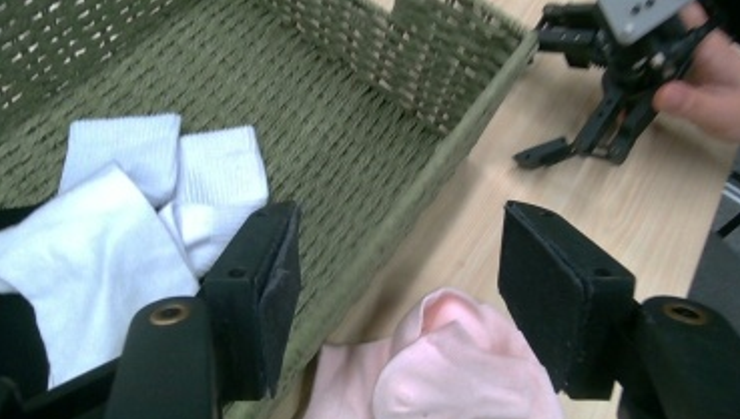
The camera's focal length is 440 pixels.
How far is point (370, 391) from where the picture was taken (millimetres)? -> 259 millimetres, roughly.
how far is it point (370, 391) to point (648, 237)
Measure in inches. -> roughly 9.8 inches
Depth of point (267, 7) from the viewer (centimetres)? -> Maybe 35.6 centimetres.
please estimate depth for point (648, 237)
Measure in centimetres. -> It's about 34.4 centimetres away.
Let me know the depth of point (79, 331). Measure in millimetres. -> I'd estimate 209 millimetres.
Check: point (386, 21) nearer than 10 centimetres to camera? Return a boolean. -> false
